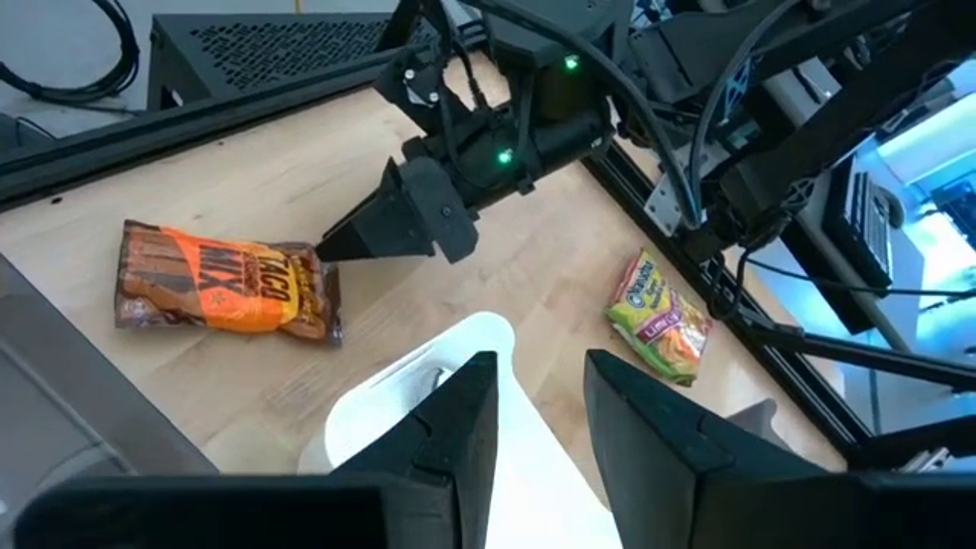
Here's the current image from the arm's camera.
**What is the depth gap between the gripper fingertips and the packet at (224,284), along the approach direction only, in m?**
0.164 m or so.

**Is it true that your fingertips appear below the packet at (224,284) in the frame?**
Yes.

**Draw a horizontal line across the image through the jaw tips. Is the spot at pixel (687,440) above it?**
No.

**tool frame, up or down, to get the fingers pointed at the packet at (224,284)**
The gripper should go down.

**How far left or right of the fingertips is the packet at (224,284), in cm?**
Best guess: 16.2 cm left.

